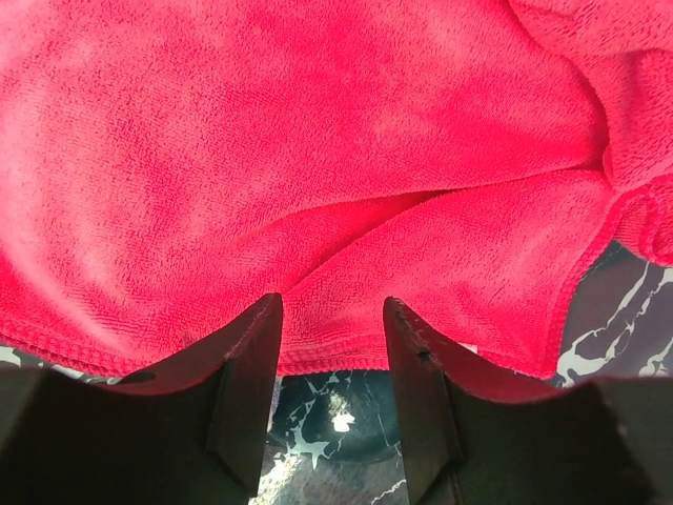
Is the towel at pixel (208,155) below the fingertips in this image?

no

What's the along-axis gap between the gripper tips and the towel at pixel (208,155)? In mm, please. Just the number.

47

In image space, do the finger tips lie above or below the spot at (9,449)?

above

